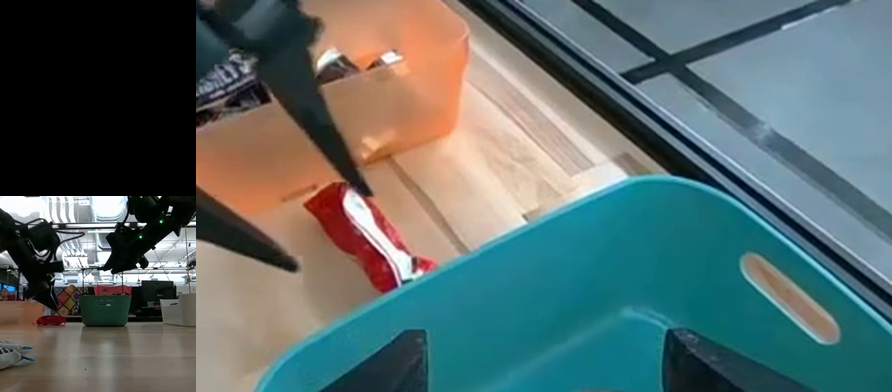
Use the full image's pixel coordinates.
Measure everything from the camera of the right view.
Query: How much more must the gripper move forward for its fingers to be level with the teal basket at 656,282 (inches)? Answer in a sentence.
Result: The along-axis distance from the fingertips to the teal basket at 656,282 works out to 6.6 inches.
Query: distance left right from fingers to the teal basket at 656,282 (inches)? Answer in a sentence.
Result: I need to move sideways to line up with the teal basket at 656,282, and the move is 2.4 inches to the right.
